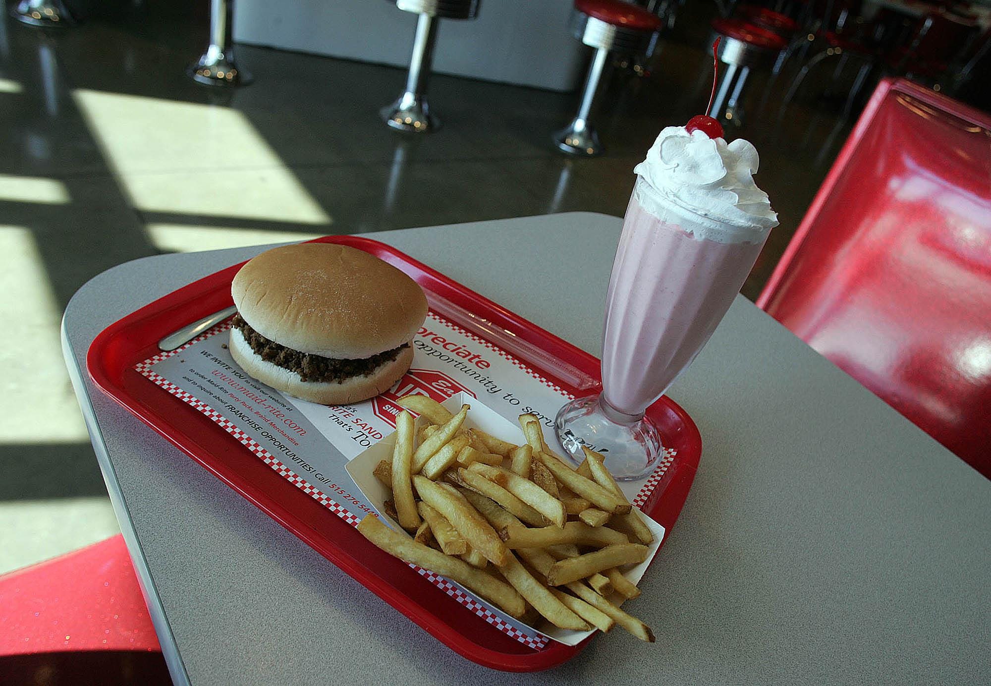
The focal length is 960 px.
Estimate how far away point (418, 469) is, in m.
0.509
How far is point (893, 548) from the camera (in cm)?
58.3
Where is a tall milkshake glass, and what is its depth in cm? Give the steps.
Position in the image: (669, 287)
Opposite edges: (606, 466), (722, 142)
Span in the image = sqrt((722 - 606)^2 + (466 - 142)^2) = 344 px
Real span ≈ 19.3 cm
Depth = focal length * real span / span in the image = 960 * 19.3 / 344 = 53.9 cm
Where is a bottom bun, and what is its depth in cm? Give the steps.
Position in the image: (319, 387)
Opposite edges: (234, 360), (398, 379)
Span in the image = sqrt((398 - 234)^2 + (379 - 360)^2) = 165 px
Real span ≈ 10.2 cm
Depth = focal length * real span / span in the image = 960 * 10.2 / 165 = 59.3 cm
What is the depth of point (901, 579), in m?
0.561
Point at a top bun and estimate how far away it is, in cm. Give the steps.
Position in the image: (328, 300)
Opposite edges: (231, 284), (425, 314)
Span in the image = sqrt((425 - 231)^2 + (314 - 284)^2) = 196 px
Real span ≈ 12.1 cm
Depth = focal length * real span / span in the image = 960 * 12.1 / 196 = 59.3 cm
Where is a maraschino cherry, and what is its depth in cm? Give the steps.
Position in the image: (703, 118)
Opposite edges: (703, 133), (720, 35)
Span in the image = sqrt((720 - 703)^2 + (133 - 35)^2) = 99 px
Real span ≈ 5.3 cm
Depth = focal length * real span / span in the image = 960 * 5.3 / 99 = 51.4 cm
